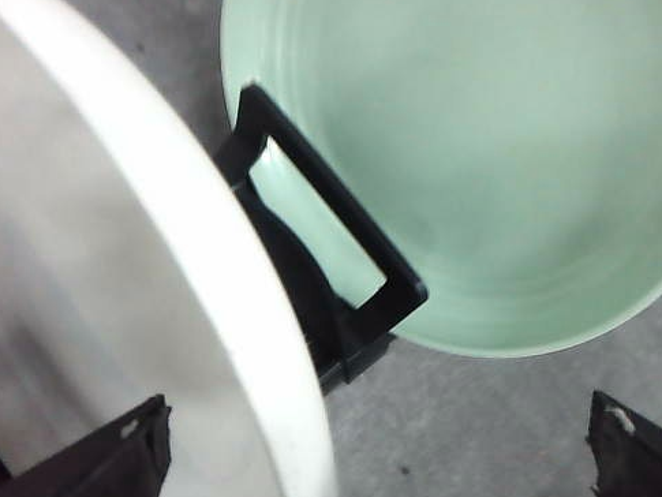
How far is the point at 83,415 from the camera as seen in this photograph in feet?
0.78

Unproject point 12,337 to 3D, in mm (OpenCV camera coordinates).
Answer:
(-121, 34, 248)

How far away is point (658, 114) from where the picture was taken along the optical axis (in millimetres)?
187

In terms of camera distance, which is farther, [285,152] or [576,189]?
[285,152]

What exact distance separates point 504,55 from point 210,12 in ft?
0.60

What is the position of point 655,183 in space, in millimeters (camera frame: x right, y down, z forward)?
(104, -21, 193)

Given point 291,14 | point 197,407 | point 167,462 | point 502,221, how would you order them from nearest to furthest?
1. point 167,462
2. point 197,407
3. point 502,221
4. point 291,14

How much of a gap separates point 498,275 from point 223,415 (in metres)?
0.13

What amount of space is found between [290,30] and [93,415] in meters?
0.17

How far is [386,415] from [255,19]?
7.28 inches

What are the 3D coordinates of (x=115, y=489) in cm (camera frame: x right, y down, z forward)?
(-3.4, 3.9, 10.2)

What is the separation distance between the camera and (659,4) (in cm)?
17.7

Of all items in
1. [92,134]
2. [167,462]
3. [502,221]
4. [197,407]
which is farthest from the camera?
[502,221]

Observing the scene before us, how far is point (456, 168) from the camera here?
0.813ft

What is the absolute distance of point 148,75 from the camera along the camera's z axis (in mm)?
324

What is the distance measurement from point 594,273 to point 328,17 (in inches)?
5.85

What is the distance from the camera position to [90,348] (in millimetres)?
218

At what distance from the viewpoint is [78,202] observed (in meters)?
0.18

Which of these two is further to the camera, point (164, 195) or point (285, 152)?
point (285, 152)

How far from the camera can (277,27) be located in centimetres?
26.9

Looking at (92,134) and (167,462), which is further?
(167,462)

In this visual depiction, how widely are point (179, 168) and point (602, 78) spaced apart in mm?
158

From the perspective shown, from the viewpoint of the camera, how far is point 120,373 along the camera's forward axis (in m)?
0.21
